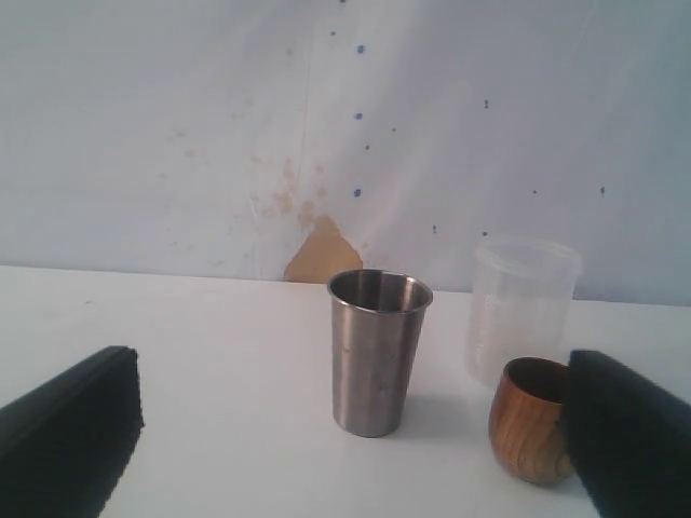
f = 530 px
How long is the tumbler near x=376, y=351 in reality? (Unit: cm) 14.1 cm.
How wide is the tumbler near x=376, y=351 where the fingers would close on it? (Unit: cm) 6.8 cm.
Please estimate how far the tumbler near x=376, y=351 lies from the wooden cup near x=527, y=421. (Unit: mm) 120 mm.
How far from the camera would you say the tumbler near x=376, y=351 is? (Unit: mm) 412 mm.
